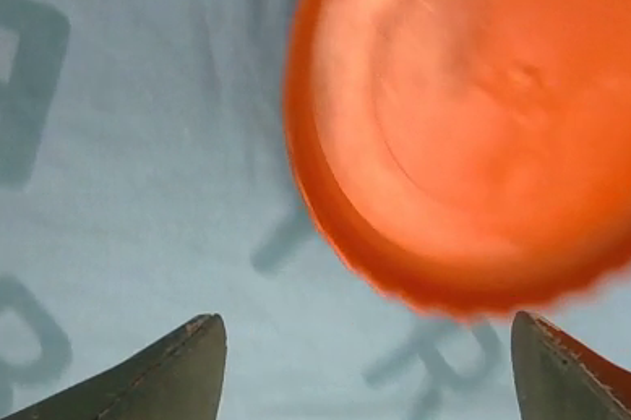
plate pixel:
(x=532, y=67)
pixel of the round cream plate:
round cream plate not found
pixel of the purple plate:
purple plate not visible
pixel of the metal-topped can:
metal-topped can not visible
